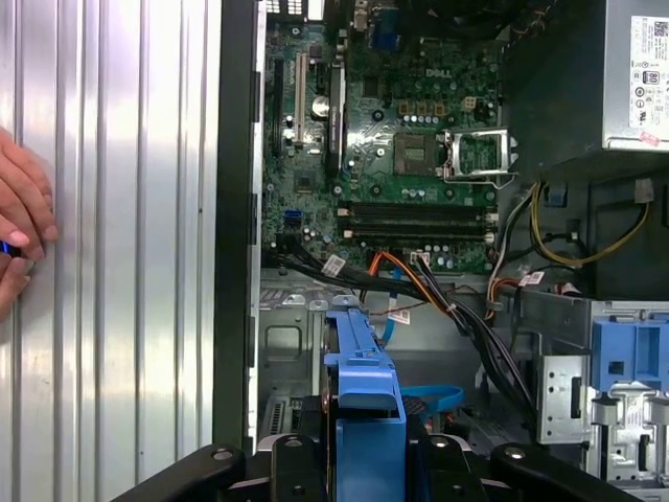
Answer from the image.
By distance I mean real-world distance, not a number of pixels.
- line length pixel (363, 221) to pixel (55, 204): 308 millimeters
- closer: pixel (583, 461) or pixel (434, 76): Pixel (583, 461)
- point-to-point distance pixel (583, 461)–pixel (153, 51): 519 millimeters
